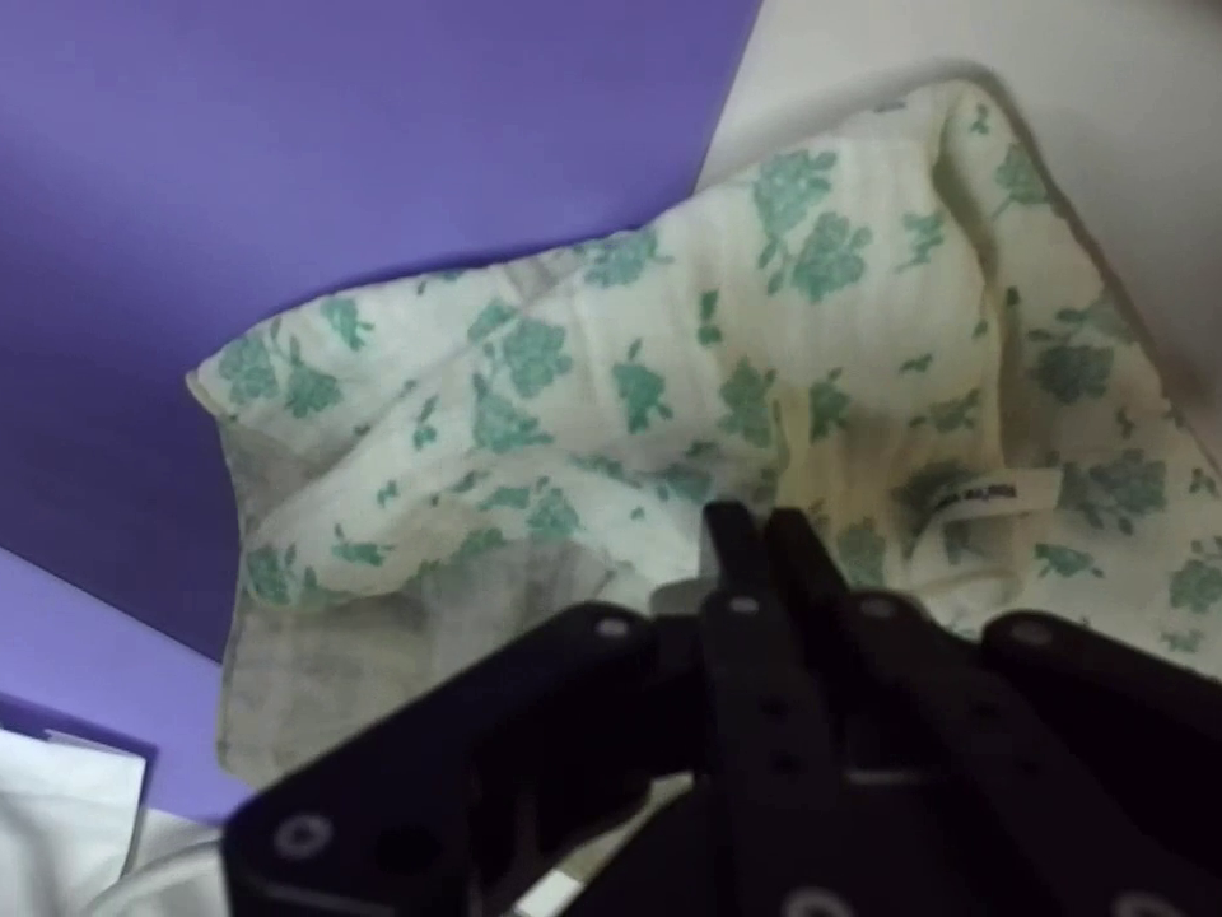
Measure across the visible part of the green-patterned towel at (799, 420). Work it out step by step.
Actual size ~ 19.6 cm
Edge pixels: (227, 455), (1165, 398)
Apparent size = sqrt((1165 - 227)**2 + (455 - 398)**2) = 940 px
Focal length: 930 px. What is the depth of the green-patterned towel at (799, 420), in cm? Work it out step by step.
Distance from the camera = focal length * actual size / apparent size = 930 * 19.6 / 940 = 19.4 cm
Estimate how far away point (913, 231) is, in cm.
16.7
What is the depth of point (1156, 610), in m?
0.205
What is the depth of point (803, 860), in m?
0.074
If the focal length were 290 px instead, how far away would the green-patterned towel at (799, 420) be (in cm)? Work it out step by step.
Distance from the camera = focal length * actual size / apparent size = 290 * 19.6 / 940 = 6.0 cm
